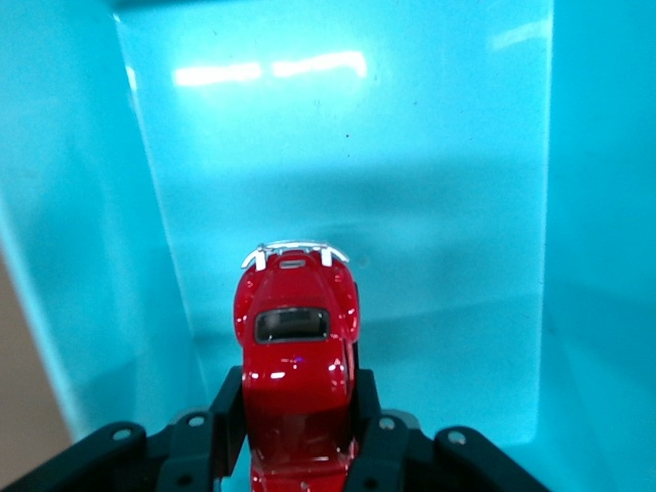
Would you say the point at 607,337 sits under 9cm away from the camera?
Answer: No
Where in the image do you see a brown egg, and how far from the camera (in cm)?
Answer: No brown egg visible
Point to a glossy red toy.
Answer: 294,339
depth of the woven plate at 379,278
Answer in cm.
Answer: Not in the image
